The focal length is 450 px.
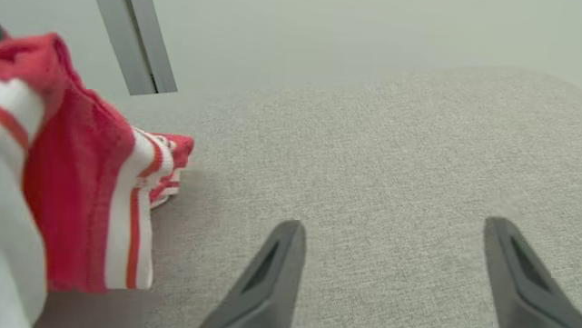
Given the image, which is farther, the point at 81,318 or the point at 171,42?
the point at 171,42

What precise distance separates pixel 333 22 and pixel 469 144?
0.472 metres

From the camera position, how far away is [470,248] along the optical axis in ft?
0.802

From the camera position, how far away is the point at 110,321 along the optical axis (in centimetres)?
23.3

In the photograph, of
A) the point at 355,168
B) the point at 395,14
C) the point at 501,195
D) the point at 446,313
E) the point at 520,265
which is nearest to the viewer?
the point at 520,265

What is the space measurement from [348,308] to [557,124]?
268 millimetres

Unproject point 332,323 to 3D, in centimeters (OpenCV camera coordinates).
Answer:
(2.0, 7.9, 21.6)

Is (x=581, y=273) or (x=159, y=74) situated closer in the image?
(x=581, y=273)

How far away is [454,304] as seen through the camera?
0.215m

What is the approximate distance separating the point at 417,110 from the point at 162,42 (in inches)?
19.88

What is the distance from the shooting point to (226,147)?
1.180 feet

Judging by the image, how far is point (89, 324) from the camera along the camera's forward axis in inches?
9.15

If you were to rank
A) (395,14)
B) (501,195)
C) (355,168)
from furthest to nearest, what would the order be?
(395,14) > (355,168) > (501,195)

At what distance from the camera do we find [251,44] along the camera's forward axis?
77.1 cm

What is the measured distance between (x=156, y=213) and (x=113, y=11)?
548 millimetres

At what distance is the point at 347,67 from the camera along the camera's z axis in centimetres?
79.1

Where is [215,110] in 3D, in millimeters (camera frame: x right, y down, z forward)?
(-66, -48, 431)

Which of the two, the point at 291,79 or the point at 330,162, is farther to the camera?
the point at 291,79

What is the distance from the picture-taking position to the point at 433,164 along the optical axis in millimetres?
316

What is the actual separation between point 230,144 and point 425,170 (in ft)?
0.499

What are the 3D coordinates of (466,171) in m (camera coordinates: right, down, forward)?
(0.125, 0.005, 0.307)

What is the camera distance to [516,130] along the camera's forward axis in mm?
353

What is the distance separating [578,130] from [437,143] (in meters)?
0.131
